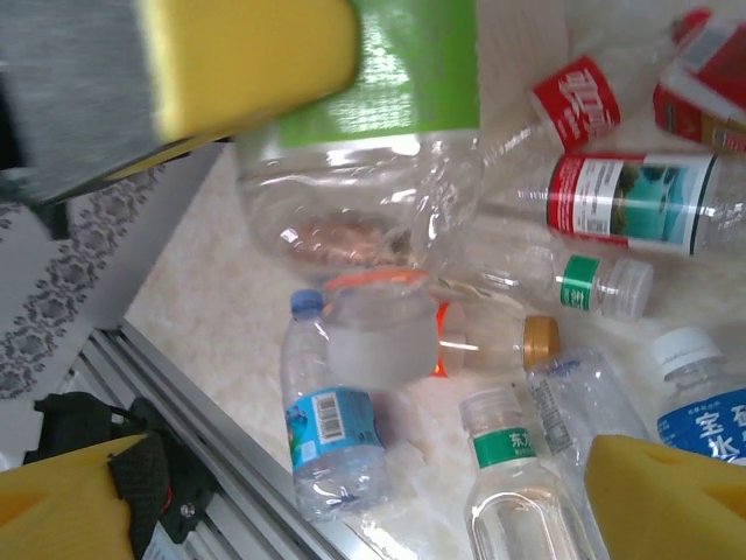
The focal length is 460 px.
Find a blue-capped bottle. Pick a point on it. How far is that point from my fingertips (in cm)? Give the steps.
Where the fingertips would meet: at (376, 458), depth ≈ 9.3 cm
Blue-capped bottle: at (340, 477), depth ≈ 33.2 cm
Ahead = object depth - fingertip depth = 33.2 - 9.3 = 23.9 cm
Right of the fingertips ≈ -2.4 cm
Down from the fingertips ≈ 10.5 cm
Distance = sqrt(ahead^2 + right^2 + down^2) = sqrt(23.9^2 + (-2.4)^2 + 10.5^2) = 26.2 cm
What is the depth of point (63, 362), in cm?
71.1
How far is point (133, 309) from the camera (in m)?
0.686
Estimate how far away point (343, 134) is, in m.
0.094
